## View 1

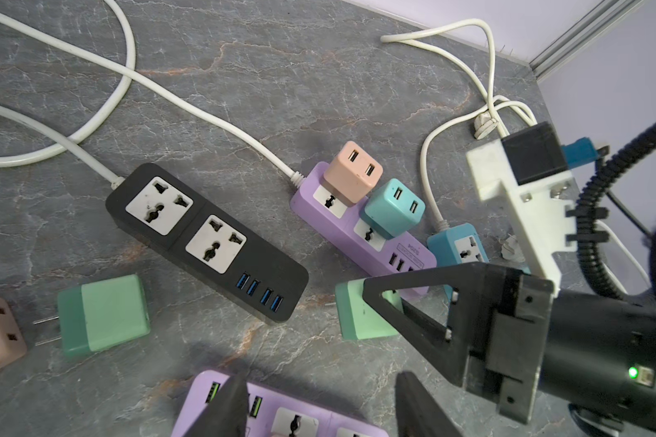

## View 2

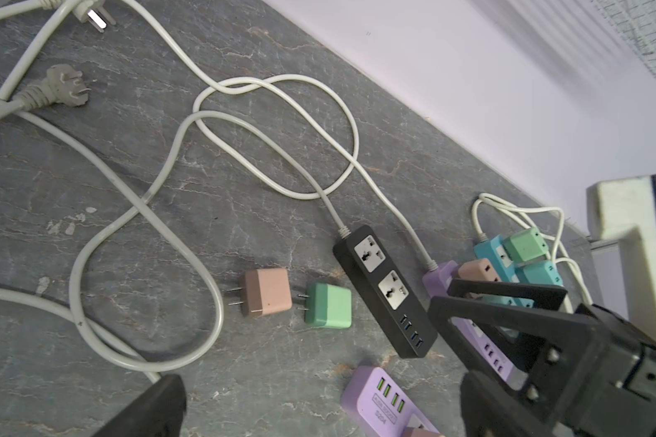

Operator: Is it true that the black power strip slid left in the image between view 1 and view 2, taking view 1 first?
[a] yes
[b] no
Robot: b
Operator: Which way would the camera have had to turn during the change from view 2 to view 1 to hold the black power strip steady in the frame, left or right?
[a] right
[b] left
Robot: b
